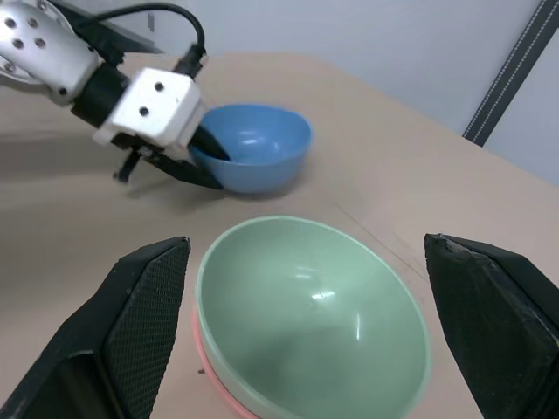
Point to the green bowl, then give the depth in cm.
x=314, y=314, 24.7cm
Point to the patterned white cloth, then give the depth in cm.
I can't spot any patterned white cloth.
